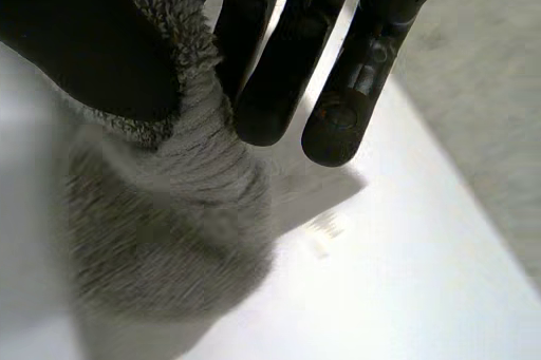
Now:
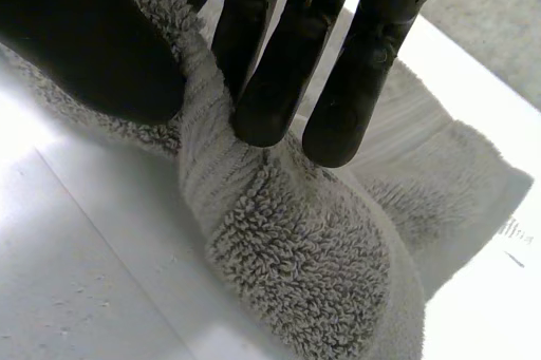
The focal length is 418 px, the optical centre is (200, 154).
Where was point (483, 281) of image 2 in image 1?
[366, 268]
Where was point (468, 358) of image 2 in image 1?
[341, 311]
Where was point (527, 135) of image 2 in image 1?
[436, 178]
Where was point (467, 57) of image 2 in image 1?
[409, 104]
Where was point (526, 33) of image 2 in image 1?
[457, 96]
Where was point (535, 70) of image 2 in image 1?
[456, 127]
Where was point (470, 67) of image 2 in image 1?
[409, 112]
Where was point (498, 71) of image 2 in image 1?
[429, 121]
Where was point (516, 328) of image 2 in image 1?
[379, 303]
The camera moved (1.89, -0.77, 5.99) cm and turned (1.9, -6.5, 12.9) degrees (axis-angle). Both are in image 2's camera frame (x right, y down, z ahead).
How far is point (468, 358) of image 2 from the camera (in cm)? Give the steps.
Same point in image 1: (341, 311)
Lens distortion: small
Corrected for the turn = (341, 311) rotated by (-1.9, 6.5, -12.9) degrees = (434, 292)
Disparity in y = 292 − 358 = -66 px
Pixels from centre = 292 − 154 = 138 px
Depth = (focal length × move down − pixels from centre × move ahead) / disparity = (418 × (-0.77) − 138 × 5.99) / (-66) = (-321.86 − 826.62) / (-66) = -1148.48 / (-66) = 17.4 cm
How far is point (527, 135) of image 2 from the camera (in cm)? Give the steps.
Same point in image 1: (436, 178)
Lens distortion: too large to triangulate
Depth ≈ 40.7 cm
